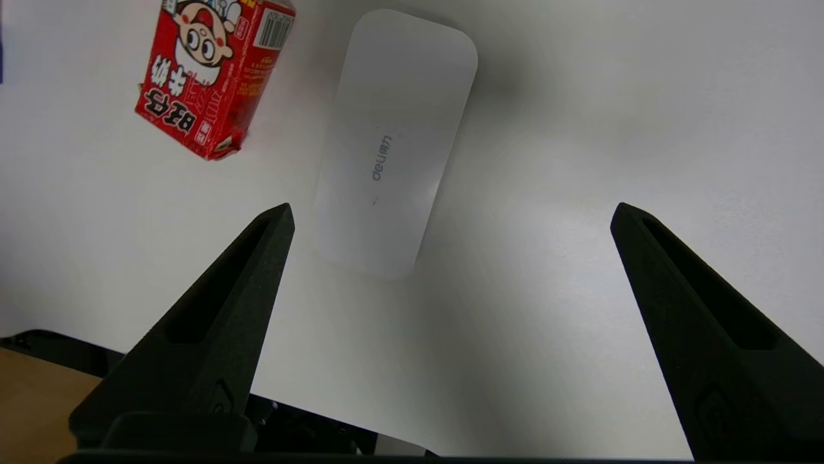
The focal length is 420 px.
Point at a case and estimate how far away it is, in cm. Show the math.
Position in the image: (394, 145)
Edge pixels: (329, 126), (446, 161)
Size in the image = √((446 − 329)² + (161 − 126)²) = 122 px
True size ≈ 7.1 cm
Depth = focal length × true size / size in the image = 420 × 7.1 / 122 = 24.4 cm
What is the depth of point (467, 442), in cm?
29.0
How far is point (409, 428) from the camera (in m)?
0.296
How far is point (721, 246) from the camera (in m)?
0.224
